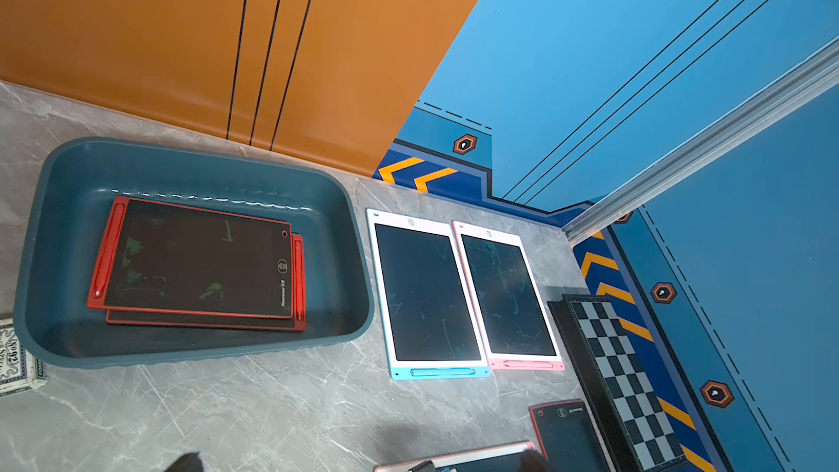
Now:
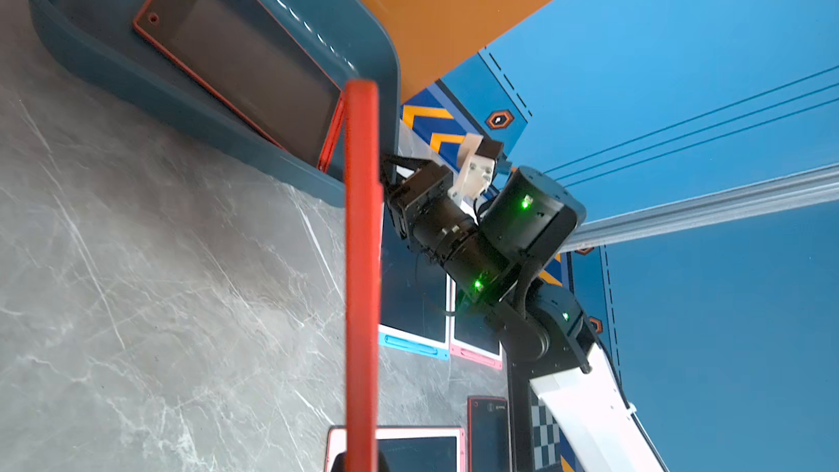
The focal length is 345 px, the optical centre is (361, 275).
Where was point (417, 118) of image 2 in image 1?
[395, 173]
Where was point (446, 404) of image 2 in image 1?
[502, 420]
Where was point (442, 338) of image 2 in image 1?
[476, 356]
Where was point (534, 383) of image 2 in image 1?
moved
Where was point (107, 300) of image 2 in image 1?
[166, 403]
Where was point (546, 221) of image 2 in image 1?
moved
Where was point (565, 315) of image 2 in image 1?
moved
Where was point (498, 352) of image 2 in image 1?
[554, 352]
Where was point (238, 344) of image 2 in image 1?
[271, 411]
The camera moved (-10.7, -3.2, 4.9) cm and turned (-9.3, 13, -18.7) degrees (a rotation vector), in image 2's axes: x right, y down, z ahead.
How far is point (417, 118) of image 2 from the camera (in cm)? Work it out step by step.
In image 1: (395, 173)
Lens distortion: small, but non-square pixels can throw off triangulation
Estimated depth ~ 61.3 cm
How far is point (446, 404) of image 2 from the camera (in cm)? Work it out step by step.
In image 1: (502, 420)
Lens distortion: small, but non-square pixels can throw off triangulation
Estimated depth ~ 55.0 cm
